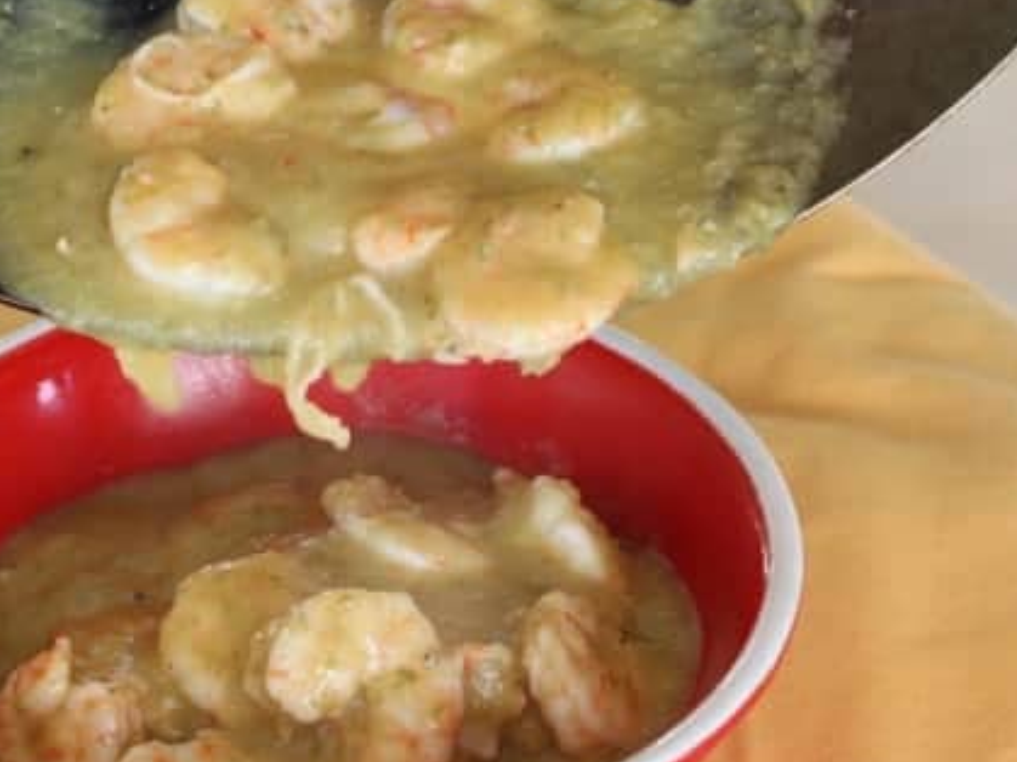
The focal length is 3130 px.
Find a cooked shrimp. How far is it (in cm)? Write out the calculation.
Location: (190, 88)
Endpoints: (93, 107), (290, 74)
Apparent size = sqrt((290 - 93)**2 + (107 - 74)**2) = 200 px
Actual size ~ 3.8 cm
Depth = focal length * actual size / apparent size = 3130 * 3.8 / 200 = 59.5 cm
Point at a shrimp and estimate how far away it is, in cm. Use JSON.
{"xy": [387, 695], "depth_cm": 59.3}
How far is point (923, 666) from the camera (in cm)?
66.9
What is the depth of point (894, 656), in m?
0.673
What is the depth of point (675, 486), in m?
0.664
